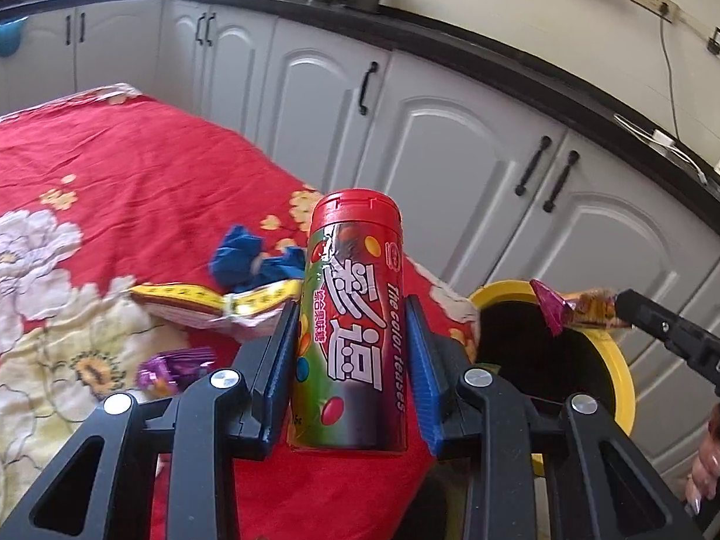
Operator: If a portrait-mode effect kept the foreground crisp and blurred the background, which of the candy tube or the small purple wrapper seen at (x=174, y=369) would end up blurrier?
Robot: The small purple wrapper
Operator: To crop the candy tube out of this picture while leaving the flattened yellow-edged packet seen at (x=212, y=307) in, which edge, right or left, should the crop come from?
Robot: Right
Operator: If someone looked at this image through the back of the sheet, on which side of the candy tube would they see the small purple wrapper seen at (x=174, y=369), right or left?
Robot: Right
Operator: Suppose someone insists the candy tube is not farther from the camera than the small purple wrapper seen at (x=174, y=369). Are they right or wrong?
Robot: Right
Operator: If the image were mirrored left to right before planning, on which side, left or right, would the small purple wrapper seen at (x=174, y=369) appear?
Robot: Right
